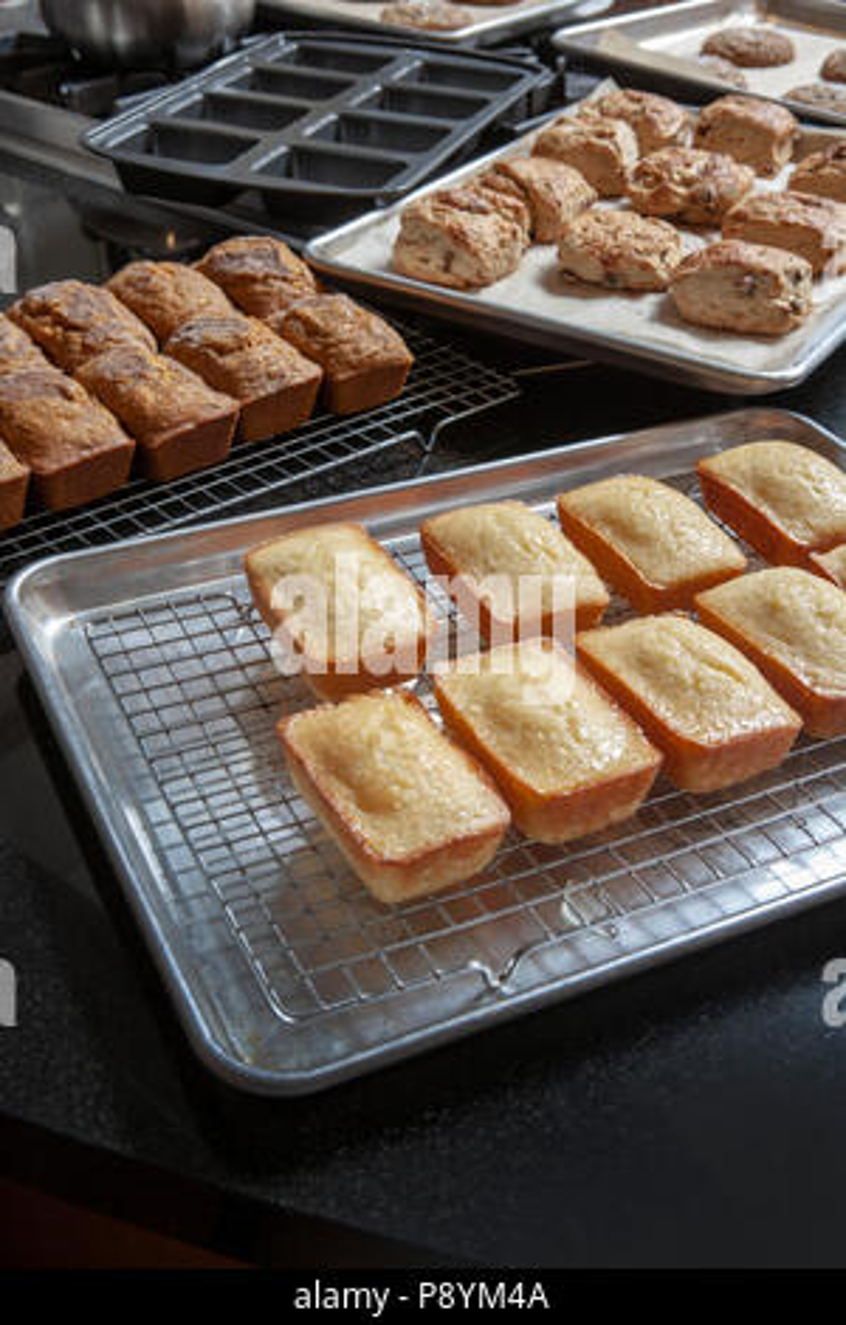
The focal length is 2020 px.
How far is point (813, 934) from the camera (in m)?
0.799
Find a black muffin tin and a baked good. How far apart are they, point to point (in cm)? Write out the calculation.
Black muffin tin: pixel (314, 125), depth: about 128.9 cm
Baked good: pixel (548, 740), depth: about 81.8 cm
Offset across the image: about 39.3 cm
Depth offset = 128.9 - 81.8 = 47.1 cm
Straight-line distance = sqrt(offset across the image^2 + depth offset^2) = sqrt(39.3^2 + 47.1^2) = 61.3 cm
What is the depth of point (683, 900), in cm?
79.2
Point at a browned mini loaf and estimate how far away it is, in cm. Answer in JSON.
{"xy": [162, 410], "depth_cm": 99.6}
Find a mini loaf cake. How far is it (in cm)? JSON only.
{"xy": [396, 793], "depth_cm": 79.2}
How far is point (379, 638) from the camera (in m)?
0.858
